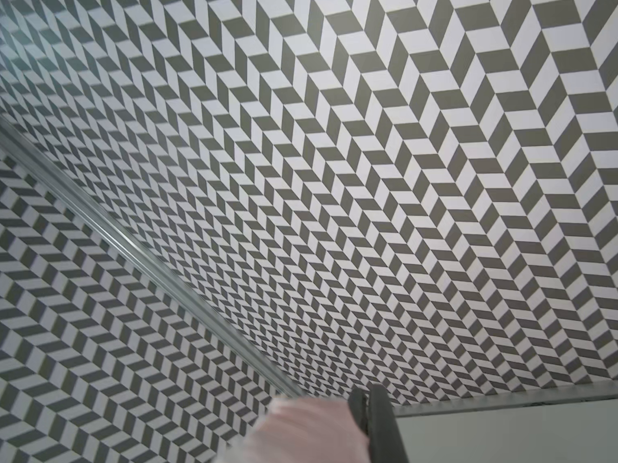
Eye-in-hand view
How far from the camera would you say the spot at column 426, row 75 is in centimetres? Leave out the unit. -> 25.7
I need to know which is nearer the camera, the spot at column 57, row 347 or the spot at column 233, row 315. -> spot at column 57, row 347
Say the depth of the spot at column 605, row 448. Report lengths in centimetres. Leave out the unit. -> 28.2
